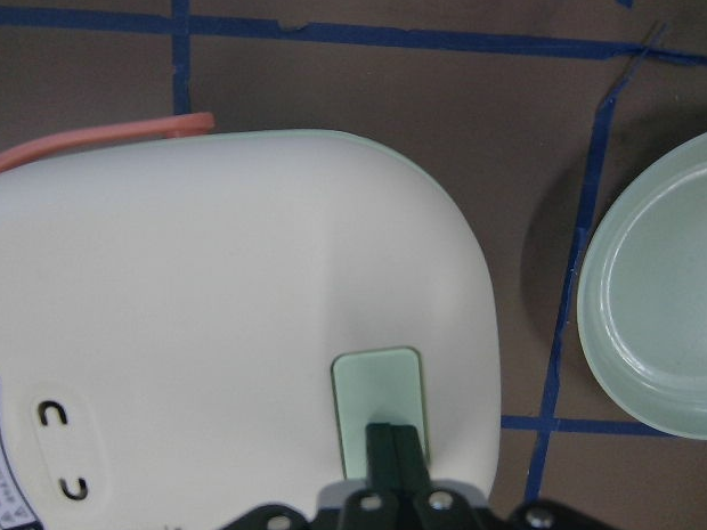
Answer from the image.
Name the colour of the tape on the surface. Dark blue
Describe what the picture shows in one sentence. A dark gripper is over a rounded white appliance-like object with a pale green rectangular button, next to a pale green round dish on a brown surface marked with strips of tape.
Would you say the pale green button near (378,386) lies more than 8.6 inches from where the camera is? no
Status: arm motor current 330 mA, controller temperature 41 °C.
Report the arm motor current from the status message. The arm motor current is 330 mA.
